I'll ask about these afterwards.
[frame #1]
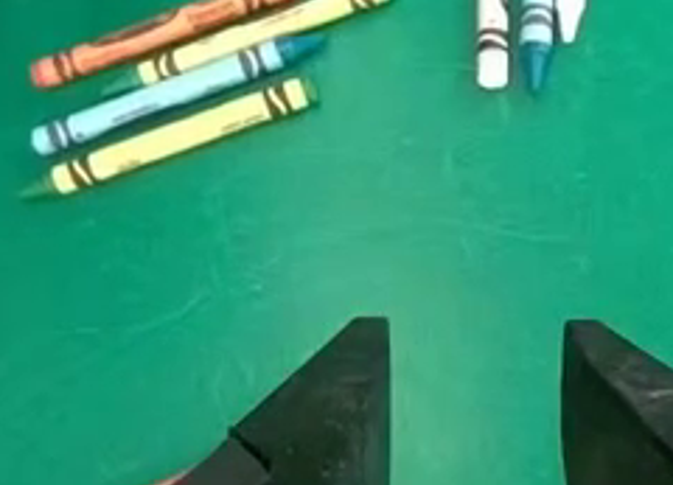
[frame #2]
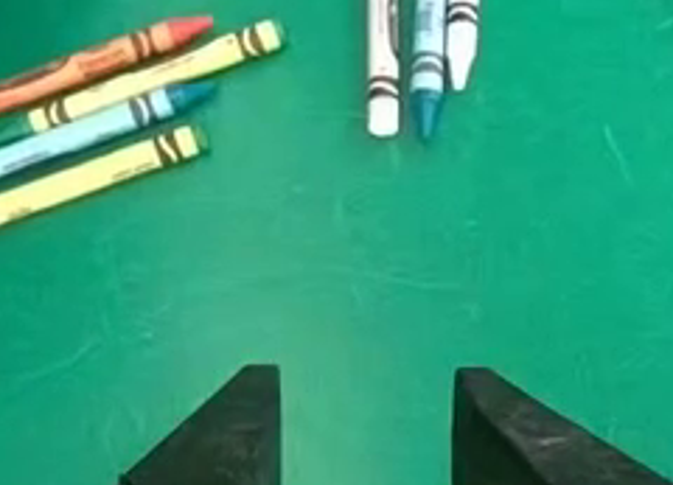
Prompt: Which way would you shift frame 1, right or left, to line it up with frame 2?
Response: Left

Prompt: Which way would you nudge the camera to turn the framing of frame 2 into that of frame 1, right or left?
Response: Left

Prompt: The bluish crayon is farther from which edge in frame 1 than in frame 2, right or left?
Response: Left

